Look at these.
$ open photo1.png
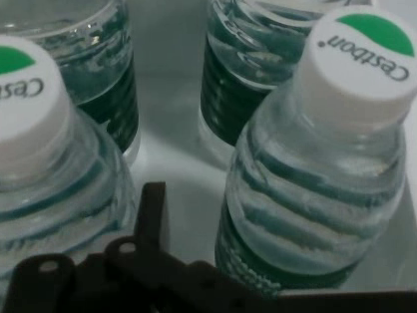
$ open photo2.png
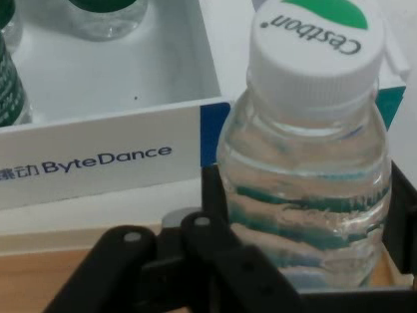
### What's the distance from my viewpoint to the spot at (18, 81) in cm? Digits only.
36.5

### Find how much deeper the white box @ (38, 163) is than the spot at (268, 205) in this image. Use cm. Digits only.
17.1

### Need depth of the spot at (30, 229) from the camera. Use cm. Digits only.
35.1

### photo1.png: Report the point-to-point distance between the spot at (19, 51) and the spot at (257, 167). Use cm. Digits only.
8.3

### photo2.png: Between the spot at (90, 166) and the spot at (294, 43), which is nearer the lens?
spot at (294, 43)

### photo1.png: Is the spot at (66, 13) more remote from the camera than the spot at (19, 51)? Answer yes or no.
Yes.

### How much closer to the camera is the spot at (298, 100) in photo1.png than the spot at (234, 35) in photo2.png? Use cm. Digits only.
18.4

